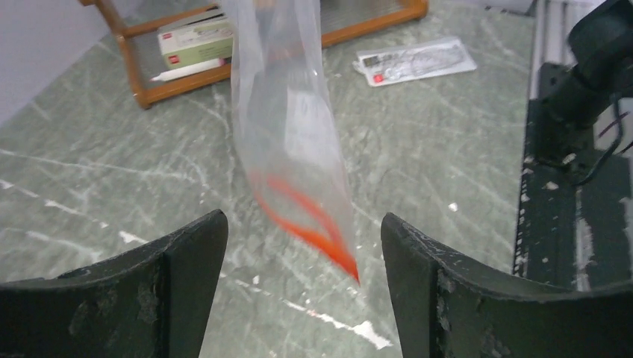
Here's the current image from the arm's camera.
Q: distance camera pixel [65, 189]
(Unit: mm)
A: I'd say 409 millimeters.
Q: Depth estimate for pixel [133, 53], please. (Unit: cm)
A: That's 50.9 centimeters.
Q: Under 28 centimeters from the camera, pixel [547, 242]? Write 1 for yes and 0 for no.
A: 0
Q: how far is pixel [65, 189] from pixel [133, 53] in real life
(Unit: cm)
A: It's about 24.0 centimeters.
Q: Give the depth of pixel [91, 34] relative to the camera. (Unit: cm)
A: Roughly 55.0 centimeters from the viewpoint.
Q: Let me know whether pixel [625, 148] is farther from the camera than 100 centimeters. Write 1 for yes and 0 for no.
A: 0
